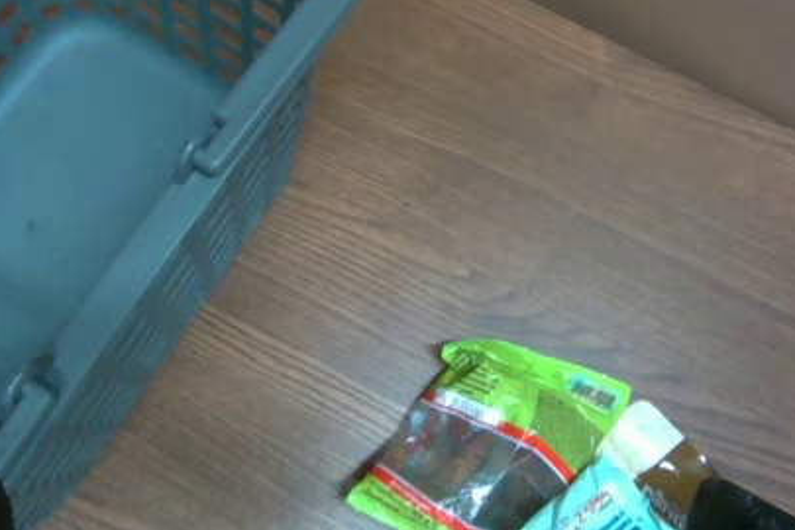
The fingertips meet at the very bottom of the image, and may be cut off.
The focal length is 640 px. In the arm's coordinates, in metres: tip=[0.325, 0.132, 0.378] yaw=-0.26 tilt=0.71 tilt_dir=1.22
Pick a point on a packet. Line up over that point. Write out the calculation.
Packet: at (513, 417)
Where the gripper would land: (295, 465)
Offset right in the picture: about 0.147 m
Offset up in the picture: about 0.034 m
Picture right, in the arm's axes = (cos(yaw), sin(yaw)) = (cos(-0.26), sin(-0.26)) = (0.966, -0.257)
Picture up, in the arm's axes = (-sin(yaw), cos(yaw)) = (0.257, 0.966)
Move = offset right * picture right + offset up * picture up = 0.147 * (0.966, -0.257) + 0.034 * (0.257, 0.966) = (0.151, -0.005) m
New position = tip + move = (0.325, 0.132) + (0.151, -0.005) = (0.476, 0.127) m
Distance to move = sqrt(0.151^2 + (-0.005)^2) = 0.151 m
Lined up already (within 0.02 m)? 0.151 >= 0.02, so no
